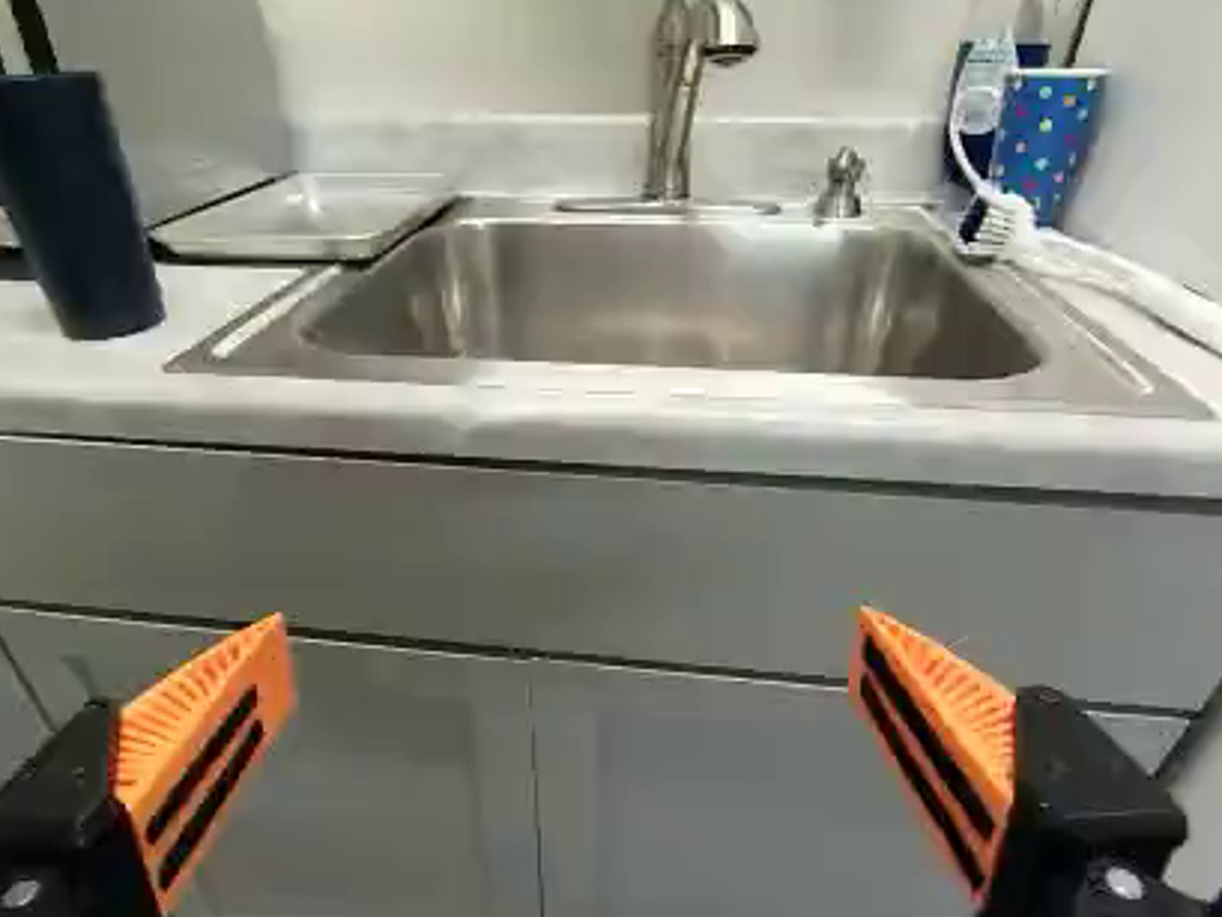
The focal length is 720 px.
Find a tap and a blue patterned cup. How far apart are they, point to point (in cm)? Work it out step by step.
Tap: pixel (712, 28), depth ≈ 58.0 cm
Blue patterned cup: pixel (1053, 103), depth ≈ 66.4 cm
Offset in the image plane ≈ 33.9 cm
Depth offset = 66.4 − 58.0 = 8.4 cm
Straight-line distance = √(offset in the image plane² + depth offset²) = √(33.9² + 8.4²) = 34.9 cm
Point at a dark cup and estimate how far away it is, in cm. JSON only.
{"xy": [55, 159], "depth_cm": 44.9}
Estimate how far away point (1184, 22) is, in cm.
57.0
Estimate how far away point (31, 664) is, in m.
0.609
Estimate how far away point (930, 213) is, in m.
0.799
